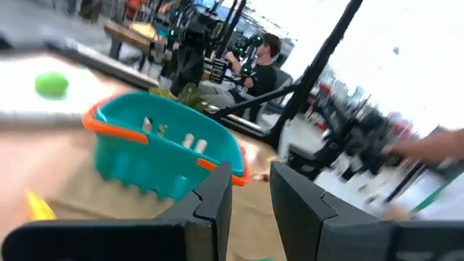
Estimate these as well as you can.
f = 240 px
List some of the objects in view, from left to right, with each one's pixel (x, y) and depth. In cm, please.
1. yellow object: [40, 211], 22.9 cm
2. green ball: [53, 84], 39.7 cm
3. wooden table: [56, 164], 30.5 cm
4. wooden table: [141, 36], 183.1 cm
5. teal plastic basket: [161, 145], 28.3 cm

